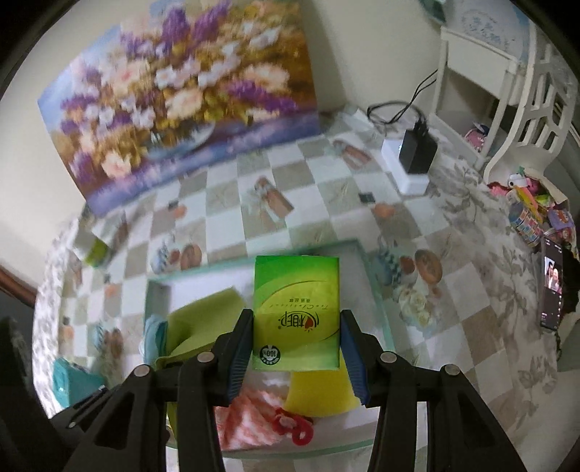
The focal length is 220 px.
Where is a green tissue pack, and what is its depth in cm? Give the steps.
Pixel: (297, 297)
Opposite edges: (295, 371), (297, 255)
Size in pixels = √((297 - 295)² + (371 - 255)²) = 116 px
Real size ≈ 6.2 cm
Depth = focal length × real size / size in pixels = 220 × 6.2 / 116 = 11.8 cm
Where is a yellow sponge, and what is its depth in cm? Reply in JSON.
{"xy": [317, 394], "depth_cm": 18.6}
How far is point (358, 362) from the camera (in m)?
0.079
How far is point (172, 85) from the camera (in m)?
0.271
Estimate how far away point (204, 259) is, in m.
0.310
